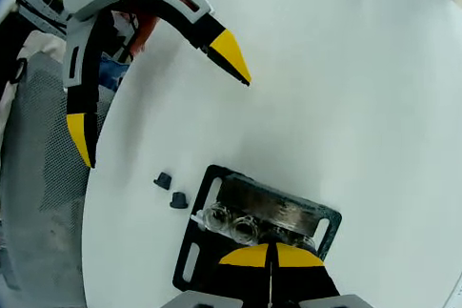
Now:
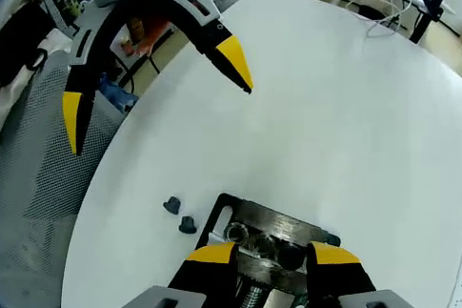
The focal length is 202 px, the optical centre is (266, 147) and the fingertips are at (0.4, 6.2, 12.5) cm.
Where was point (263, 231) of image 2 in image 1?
[248, 213]
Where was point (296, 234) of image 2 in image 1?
[285, 216]
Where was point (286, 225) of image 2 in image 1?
[275, 208]
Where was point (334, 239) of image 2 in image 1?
[335, 215]
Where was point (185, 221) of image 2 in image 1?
[175, 197]
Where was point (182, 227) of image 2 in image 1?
[173, 203]
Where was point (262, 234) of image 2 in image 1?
[246, 216]
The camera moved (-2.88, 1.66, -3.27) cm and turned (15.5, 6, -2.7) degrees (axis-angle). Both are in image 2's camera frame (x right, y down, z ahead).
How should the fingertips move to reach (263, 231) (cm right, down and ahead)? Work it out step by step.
Same point in image 1: (248, 213)
Lens distortion: small
Corrected for the turn = (248, 213) rotated by (-15.5, -6, 2.7) degrees = (217, 281)
Parallax in y = 281 - 231 = 50 px
Pixels from centre = 281 - 147 = 134 px
Depth = (focal length * move down - pixels from centre * move ahead) / parallax = (202 * 1.66 - 134 * (-3.27)) / 50 = (335.32 - (-438.18)) / 50 = 773.5 / 50 = 15.5 cm
Right of the camera: about -0.3 cm
Down from the camera: about 6.8 cm
Offset = (right, down, depth) - fingertips = (-0.3, 6.8, 15.5) - (0.4, 6.2, 12.5) = (-0.7, 0.6, 3.0) cm
Between the fingers? no
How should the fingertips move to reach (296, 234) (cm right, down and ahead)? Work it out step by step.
Same point in image 1: (285, 216)
Lens distortion: small
Corrected for the turn = (285, 216) rotated by (-15.5, -6, 2.7) degrees = (260, 285)
Parallax in y = 285 - 234 = 51 px
Pixels from centre = 285 - 147 = 138 px
Depth = (focal length * move down - pixels from centre * move ahead) / parallax = (202 * 1.66 - 138 * (-3.27)) / 51 = (335.32 - (-451.26)) / 51 = 786.58 / 51 = 15.4 cm
Right of the camera: about 2.4 cm
Down from the camera: about 7.1 cm
Offset = (right, down, depth) - fingertips = (2.4, 7.1, 15.4) - (0.4, 6.2, 12.5) = (2.0, 0.9, 2.9) cm
Between the fingers? no
